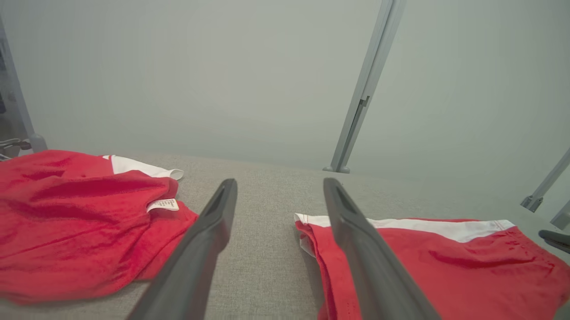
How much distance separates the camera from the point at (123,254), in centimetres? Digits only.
18.6

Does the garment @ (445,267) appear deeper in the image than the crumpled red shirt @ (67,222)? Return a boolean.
True

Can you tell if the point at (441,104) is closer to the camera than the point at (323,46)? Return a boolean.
False

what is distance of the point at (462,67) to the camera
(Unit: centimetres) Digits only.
68.9

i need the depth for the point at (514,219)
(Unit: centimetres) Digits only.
43.6

